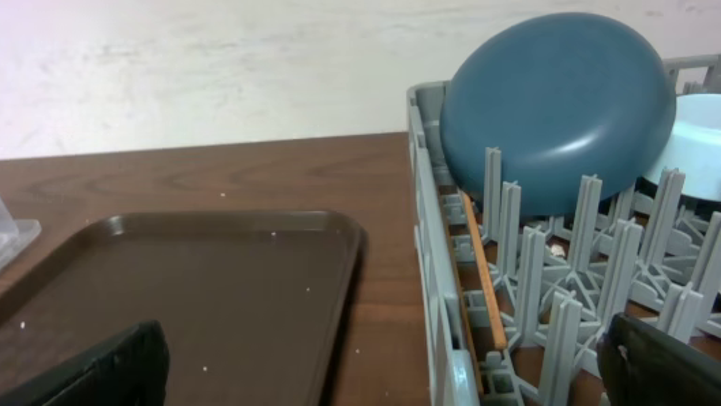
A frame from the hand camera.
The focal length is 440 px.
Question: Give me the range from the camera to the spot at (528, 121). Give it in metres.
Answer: ~0.345 metres.

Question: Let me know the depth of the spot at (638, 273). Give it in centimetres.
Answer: ~30.5 centimetres.

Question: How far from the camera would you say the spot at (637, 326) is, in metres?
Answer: ~0.083 metres.

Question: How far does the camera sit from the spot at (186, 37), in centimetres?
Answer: ~58.0 centimetres.

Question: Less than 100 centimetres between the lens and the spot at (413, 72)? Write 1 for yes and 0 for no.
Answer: 1

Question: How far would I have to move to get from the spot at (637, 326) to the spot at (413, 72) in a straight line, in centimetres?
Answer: ~51.9 centimetres.

